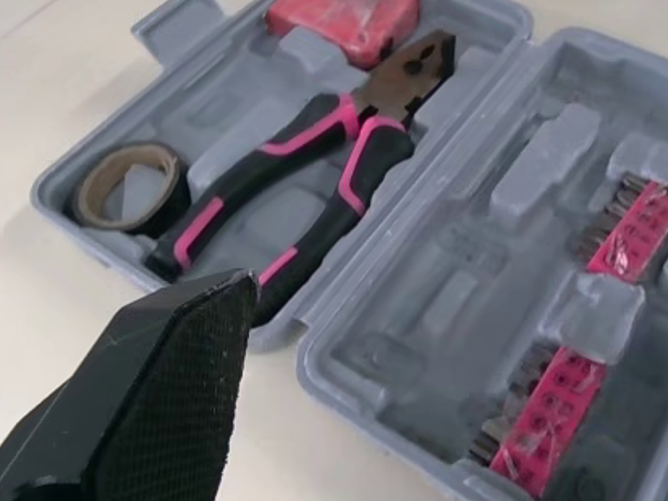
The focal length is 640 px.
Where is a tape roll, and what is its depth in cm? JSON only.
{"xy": [160, 157], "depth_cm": 24.9}
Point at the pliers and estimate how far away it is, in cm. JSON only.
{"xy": [372, 117], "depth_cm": 25.2}
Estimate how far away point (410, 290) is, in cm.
22.4
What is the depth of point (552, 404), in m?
0.192
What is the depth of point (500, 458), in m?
0.184
